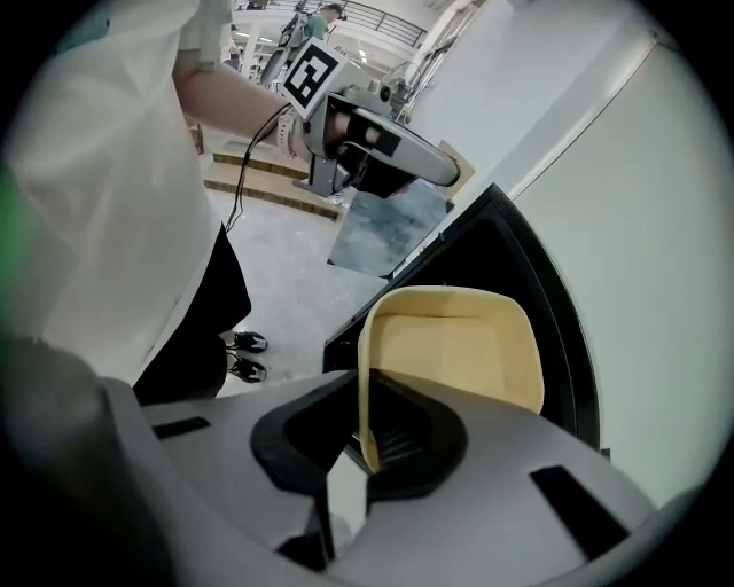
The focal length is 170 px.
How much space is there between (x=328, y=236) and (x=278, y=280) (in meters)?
0.58

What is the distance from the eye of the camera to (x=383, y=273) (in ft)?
4.52

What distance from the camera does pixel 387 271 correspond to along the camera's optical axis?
53.16 inches

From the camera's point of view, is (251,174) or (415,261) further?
(251,174)

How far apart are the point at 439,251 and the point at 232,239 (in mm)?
1401

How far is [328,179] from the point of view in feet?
0.56

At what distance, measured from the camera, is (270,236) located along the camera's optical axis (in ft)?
3.94

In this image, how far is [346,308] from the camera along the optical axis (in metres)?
1.17

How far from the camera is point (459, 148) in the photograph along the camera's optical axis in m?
0.85

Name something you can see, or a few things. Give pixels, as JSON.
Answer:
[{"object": "container", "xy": [452, 354]}]

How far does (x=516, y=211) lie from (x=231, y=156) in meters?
2.20

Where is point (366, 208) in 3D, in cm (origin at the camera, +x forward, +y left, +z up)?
(86.9, 0.1, 43.2)

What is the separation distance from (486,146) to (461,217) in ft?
3.04

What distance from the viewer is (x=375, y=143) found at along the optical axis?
0.418 ft

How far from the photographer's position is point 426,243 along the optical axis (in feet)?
3.47

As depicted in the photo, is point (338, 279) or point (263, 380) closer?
point (263, 380)

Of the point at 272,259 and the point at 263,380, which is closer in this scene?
the point at 263,380

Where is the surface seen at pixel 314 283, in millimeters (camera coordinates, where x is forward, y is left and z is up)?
(1167, 358, 38)
